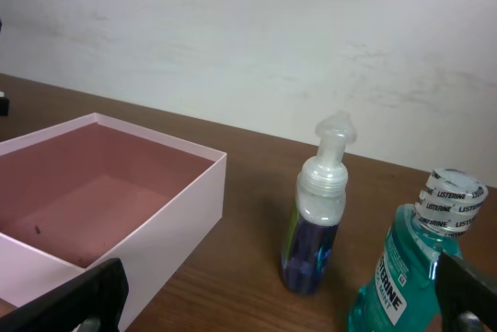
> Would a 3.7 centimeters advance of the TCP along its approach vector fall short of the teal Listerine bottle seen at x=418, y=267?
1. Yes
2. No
1. Yes
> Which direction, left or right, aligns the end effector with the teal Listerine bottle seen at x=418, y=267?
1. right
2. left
1. right
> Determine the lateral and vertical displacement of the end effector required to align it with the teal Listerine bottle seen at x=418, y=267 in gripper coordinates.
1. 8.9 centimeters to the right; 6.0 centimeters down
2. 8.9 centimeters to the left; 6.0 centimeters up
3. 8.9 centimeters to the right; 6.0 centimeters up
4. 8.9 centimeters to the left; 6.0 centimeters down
1. 8.9 centimeters to the right; 6.0 centimeters down
